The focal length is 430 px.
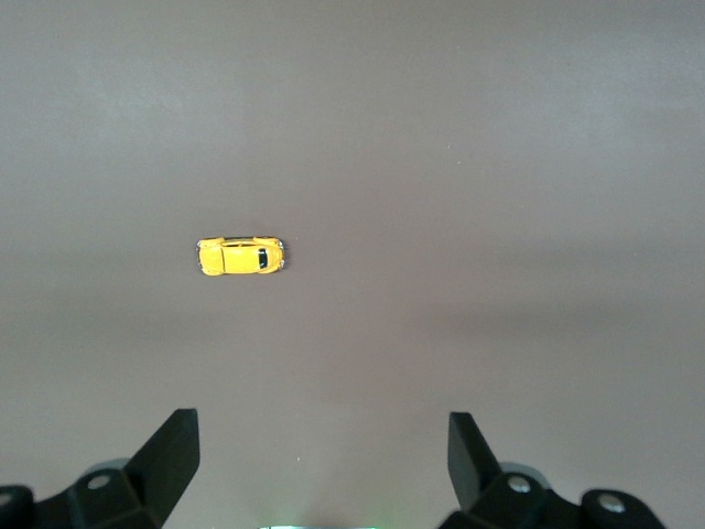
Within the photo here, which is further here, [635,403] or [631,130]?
[635,403]

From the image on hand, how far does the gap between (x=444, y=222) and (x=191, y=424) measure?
43.9cm

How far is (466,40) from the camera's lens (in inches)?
19.11

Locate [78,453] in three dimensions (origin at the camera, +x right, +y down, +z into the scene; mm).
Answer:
(-415, 281, 634)

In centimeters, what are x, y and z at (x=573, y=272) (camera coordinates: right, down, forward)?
(28.2, 0.8, 54.9)

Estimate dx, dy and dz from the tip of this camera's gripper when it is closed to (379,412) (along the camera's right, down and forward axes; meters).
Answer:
(0.045, 0.149, 0.442)

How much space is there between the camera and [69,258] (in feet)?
1.83

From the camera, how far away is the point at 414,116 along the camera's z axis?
0.51m

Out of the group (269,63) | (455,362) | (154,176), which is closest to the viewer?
(269,63)

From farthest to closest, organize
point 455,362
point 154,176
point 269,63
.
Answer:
point 455,362, point 154,176, point 269,63

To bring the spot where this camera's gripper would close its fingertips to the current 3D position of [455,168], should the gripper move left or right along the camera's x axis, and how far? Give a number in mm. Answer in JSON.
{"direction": "right", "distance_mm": 133}

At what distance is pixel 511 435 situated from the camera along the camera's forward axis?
23.99 inches

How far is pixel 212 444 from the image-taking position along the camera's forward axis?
0.63m

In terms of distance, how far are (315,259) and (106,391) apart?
36.4 centimetres

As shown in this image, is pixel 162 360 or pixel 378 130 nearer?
pixel 378 130

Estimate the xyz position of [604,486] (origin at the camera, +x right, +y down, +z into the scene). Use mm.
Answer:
(368, 326, 624)

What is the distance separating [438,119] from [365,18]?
0.14 meters

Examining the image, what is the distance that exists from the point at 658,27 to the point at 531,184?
21.6 cm

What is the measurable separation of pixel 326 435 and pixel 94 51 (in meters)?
0.58

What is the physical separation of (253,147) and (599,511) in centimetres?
50.4

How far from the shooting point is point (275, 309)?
572 millimetres

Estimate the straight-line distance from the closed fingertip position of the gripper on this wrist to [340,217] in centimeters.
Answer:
39.5

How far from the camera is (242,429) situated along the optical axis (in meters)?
0.62

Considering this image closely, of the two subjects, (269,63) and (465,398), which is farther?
(465,398)

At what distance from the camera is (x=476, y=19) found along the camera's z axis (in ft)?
1.57

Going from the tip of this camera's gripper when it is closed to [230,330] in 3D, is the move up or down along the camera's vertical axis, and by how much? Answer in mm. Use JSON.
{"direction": "down", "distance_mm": 27}

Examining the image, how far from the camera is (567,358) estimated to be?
0.58 metres
